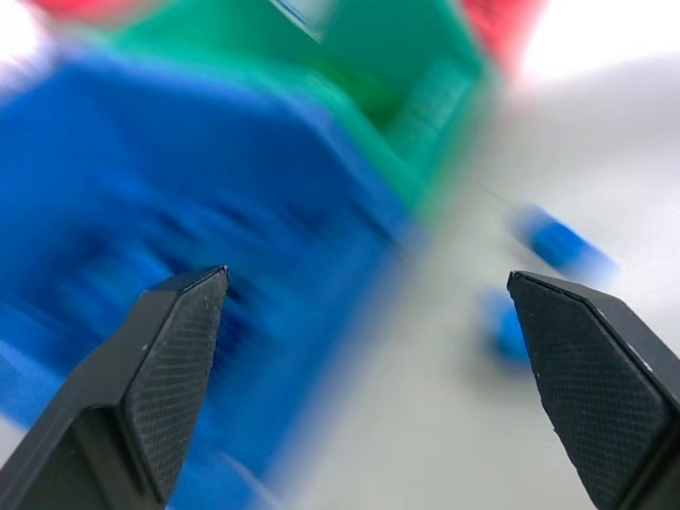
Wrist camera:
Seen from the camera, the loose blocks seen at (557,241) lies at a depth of 18.6 centimeters.
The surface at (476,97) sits 23.7 centimeters from the camera.
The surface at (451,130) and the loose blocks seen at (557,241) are 7.8 centimeters apart.
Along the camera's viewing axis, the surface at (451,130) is 21.7 centimeters out.
